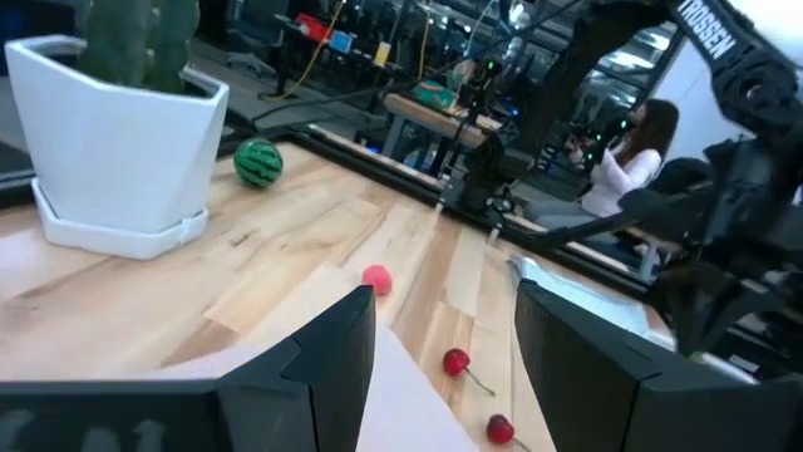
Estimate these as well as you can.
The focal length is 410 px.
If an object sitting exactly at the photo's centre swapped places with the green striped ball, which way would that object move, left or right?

Left

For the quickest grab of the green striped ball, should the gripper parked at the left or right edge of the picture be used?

Left

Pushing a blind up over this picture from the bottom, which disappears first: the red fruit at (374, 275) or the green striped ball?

The red fruit

